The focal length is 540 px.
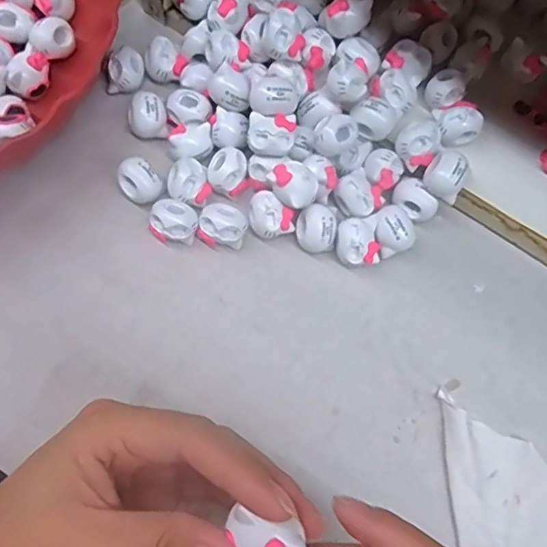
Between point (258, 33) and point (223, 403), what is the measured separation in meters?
0.20

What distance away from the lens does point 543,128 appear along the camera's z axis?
0.32 meters

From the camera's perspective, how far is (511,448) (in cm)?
27.4

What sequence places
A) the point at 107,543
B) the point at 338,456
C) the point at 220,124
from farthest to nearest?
the point at 220,124 > the point at 338,456 > the point at 107,543

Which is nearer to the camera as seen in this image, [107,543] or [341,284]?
[107,543]

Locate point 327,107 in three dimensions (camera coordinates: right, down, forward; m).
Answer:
(0.029, -0.091, 0.299)

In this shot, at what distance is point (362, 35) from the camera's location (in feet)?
1.01

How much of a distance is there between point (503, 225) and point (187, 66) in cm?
20.3

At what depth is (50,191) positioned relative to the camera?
0.994 ft

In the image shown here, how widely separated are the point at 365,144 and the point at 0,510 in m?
0.24

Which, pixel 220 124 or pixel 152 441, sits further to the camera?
pixel 220 124

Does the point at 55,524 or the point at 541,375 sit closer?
the point at 55,524

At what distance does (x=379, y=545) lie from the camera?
0.17 metres

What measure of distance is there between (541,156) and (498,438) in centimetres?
16.1

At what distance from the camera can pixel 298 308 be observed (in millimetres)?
293

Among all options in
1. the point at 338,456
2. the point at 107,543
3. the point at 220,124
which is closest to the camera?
the point at 107,543

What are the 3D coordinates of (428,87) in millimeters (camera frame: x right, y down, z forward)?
(88, -106, 310)

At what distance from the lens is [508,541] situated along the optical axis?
0.26 m

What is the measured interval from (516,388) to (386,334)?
0.243 feet

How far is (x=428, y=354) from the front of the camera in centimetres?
29.0

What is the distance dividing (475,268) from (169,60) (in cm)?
21.3

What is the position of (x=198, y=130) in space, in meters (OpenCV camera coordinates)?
(-0.041, -0.079, 0.302)

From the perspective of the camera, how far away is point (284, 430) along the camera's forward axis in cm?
27.6
